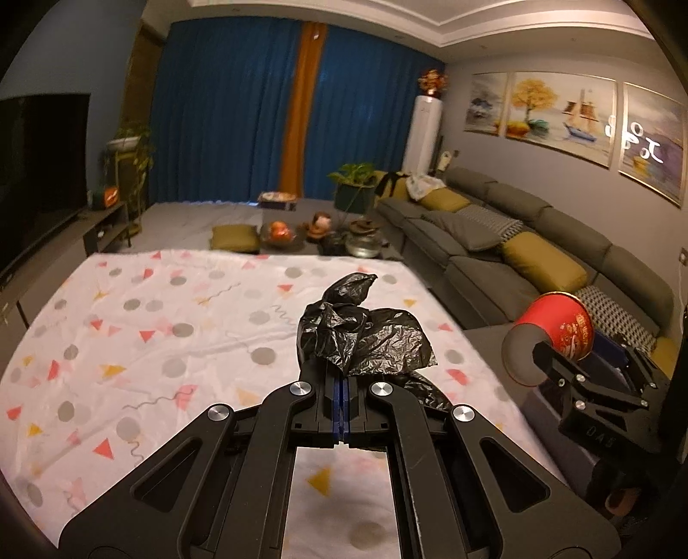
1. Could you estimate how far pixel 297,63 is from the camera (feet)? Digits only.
7.5
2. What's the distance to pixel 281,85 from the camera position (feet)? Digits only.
7.8
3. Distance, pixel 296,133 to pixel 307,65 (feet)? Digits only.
2.9
